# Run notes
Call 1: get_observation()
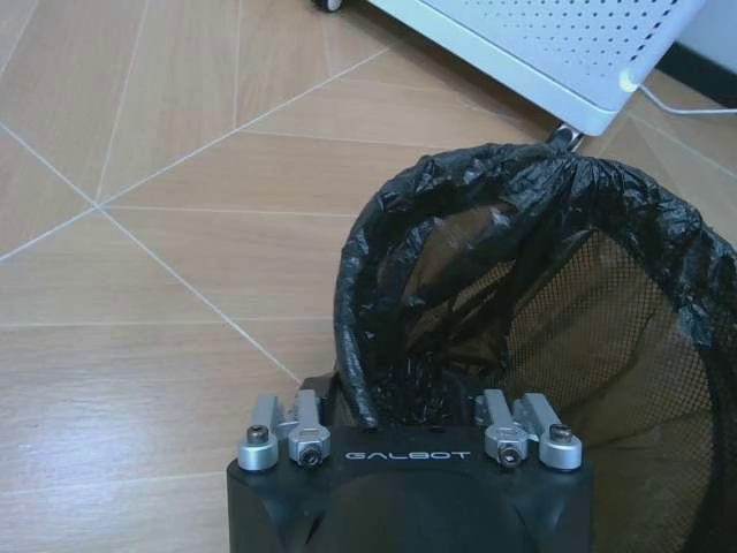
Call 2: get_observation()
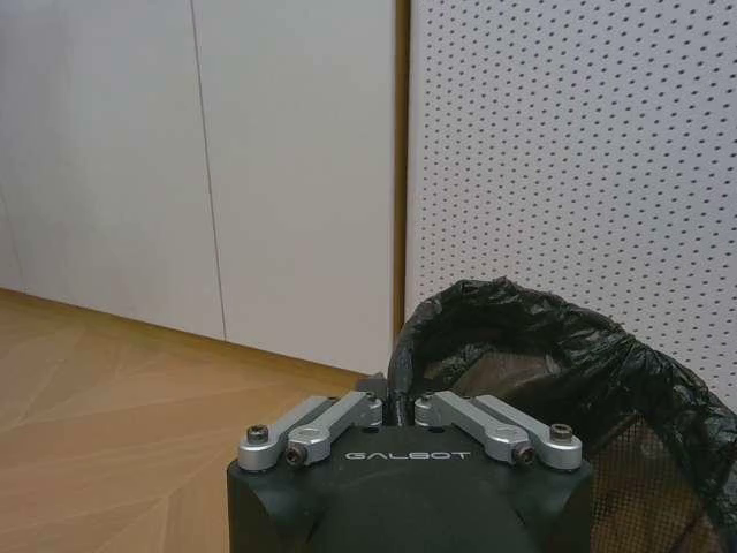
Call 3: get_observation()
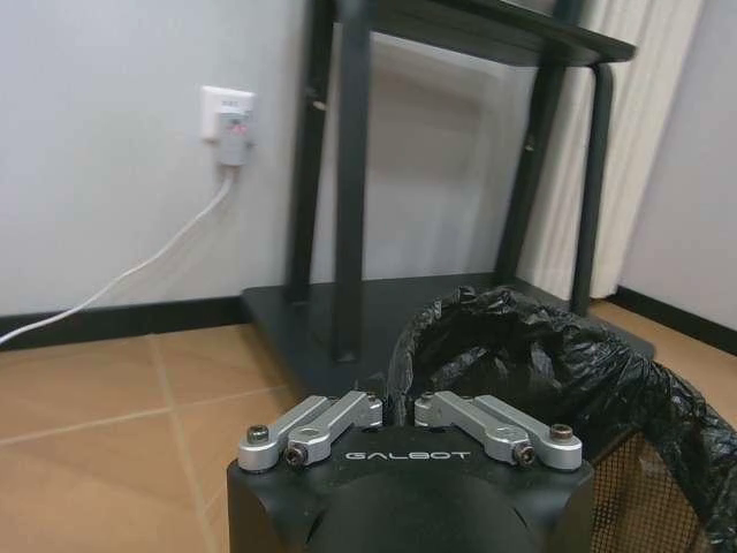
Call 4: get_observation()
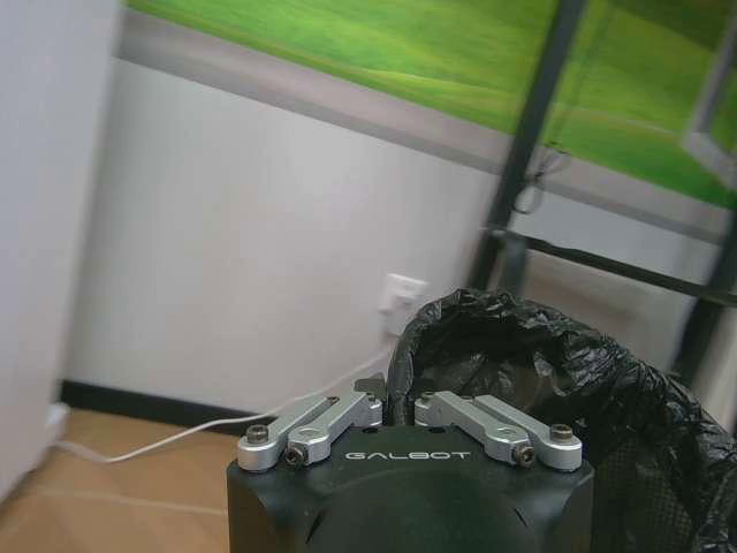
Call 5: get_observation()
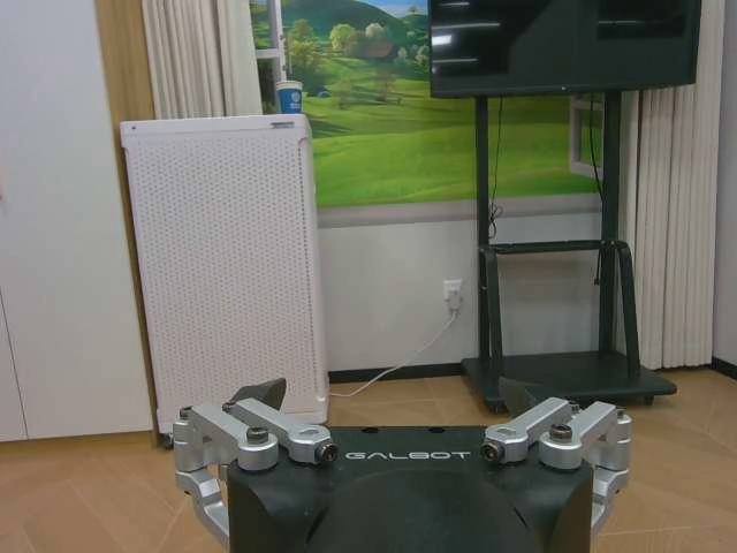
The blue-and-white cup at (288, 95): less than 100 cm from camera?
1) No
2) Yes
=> 1)
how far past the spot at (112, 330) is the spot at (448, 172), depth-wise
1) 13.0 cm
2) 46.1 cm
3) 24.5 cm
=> 2)
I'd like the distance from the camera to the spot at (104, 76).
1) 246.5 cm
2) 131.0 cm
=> 2)
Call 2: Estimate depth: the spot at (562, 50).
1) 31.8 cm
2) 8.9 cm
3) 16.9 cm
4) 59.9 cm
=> 4)
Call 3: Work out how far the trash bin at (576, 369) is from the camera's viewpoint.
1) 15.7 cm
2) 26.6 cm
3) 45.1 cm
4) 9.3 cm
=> 2)
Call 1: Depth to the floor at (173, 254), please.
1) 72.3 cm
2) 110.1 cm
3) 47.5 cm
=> 3)
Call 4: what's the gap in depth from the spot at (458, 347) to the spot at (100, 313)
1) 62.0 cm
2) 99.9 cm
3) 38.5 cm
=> 1)
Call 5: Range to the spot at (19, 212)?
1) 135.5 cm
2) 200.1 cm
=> 1)
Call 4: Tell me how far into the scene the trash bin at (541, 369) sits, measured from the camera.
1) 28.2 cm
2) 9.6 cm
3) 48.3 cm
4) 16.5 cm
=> 1)
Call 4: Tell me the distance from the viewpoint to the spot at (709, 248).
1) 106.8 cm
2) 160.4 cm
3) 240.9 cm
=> 1)
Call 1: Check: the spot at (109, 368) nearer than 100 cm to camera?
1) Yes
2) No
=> 1)
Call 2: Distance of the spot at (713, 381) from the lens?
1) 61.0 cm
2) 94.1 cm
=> 1)
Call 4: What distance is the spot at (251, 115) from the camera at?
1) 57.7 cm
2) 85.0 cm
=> 2)
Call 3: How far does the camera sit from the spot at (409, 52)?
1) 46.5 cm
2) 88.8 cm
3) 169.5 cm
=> 2)
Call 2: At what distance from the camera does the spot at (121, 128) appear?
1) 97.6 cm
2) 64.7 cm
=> 1)
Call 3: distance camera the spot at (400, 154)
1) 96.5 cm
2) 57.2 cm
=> 1)
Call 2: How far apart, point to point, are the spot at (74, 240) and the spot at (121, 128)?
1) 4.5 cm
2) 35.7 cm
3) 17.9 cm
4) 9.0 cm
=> 2)
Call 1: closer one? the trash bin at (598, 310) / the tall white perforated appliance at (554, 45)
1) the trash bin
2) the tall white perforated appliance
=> 1)
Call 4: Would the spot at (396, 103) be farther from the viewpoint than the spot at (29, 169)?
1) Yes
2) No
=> 1)
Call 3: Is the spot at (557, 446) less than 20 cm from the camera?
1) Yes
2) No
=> 1)
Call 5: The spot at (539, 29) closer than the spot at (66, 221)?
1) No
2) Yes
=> 1)
